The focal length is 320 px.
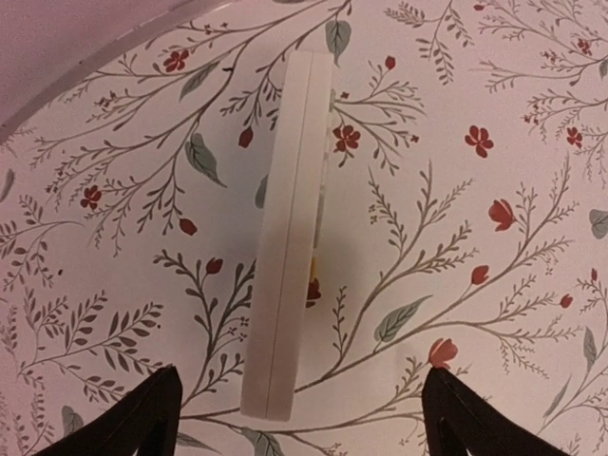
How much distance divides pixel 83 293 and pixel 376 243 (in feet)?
0.524

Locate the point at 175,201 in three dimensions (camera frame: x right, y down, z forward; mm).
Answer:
(-63, -11, 154)

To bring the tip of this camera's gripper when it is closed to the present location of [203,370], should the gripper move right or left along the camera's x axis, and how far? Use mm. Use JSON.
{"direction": "left", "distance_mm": 48}

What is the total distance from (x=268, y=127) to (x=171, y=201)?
61 millimetres

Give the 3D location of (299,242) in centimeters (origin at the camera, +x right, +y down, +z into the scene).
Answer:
(-0.1, 0.7, 11.1)

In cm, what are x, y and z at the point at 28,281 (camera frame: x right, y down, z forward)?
(-17.5, 3.8, 15.5)

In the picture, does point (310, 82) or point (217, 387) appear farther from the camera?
point (217, 387)

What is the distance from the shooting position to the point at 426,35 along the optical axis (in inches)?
6.18

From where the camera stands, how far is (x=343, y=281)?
0.470ft

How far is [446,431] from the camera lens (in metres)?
0.078

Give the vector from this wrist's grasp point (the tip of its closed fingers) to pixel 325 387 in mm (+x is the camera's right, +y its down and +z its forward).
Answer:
(11, 24, 45)

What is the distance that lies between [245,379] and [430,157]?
0.421 feet

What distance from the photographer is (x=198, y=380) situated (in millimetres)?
141

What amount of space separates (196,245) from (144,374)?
0.075 meters

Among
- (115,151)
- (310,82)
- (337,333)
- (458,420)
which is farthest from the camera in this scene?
(115,151)

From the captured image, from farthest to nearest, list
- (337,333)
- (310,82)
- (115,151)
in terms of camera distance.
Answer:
(115,151), (337,333), (310,82)

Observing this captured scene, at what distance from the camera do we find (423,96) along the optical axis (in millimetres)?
152

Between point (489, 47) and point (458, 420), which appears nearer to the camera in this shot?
point (458, 420)

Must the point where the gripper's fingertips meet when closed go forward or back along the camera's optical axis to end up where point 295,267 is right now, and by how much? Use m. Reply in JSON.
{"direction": "forward", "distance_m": 0.018}

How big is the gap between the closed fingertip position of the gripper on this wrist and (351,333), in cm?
5.2

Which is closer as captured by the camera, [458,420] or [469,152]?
[458,420]

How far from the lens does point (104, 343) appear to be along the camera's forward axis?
5.78 inches

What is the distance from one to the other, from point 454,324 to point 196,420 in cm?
13.7

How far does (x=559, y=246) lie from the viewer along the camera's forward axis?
13.7 centimetres

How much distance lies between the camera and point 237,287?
146 millimetres

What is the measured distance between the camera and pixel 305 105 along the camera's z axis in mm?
118

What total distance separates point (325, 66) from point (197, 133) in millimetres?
76
